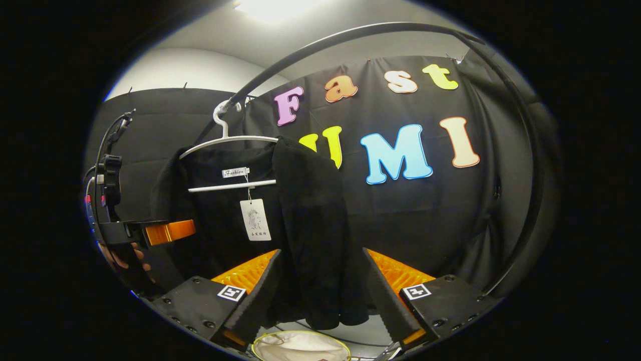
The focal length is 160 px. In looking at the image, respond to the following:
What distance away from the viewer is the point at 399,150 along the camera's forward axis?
756 millimetres

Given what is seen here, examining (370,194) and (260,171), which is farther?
(370,194)

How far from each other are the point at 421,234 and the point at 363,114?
2.747 ft

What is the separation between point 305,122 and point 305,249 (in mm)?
988

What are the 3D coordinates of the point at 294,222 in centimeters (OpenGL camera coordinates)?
(-4.3, -6.8, -24.6)

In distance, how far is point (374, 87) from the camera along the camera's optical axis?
801mm

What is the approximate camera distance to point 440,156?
25.32 inches

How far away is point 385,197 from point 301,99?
0.97 m

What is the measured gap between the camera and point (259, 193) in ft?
0.88

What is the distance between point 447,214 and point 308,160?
2.605 ft

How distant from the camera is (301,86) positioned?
40.36 inches

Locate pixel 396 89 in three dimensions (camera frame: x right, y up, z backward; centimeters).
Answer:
(45.4, 64.9, -73.3)

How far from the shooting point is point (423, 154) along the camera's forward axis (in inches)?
27.20

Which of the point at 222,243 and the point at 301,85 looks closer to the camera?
the point at 222,243

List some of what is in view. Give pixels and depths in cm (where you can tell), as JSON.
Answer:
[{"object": "pale laundry hamper", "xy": [300, 347]}, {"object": "curved rail", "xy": [532, 145]}, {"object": "garment", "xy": [310, 220], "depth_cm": 25.4}]

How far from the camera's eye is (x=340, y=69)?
89.4cm

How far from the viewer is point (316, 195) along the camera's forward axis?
0.26 m

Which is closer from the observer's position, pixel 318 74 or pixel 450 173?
pixel 450 173
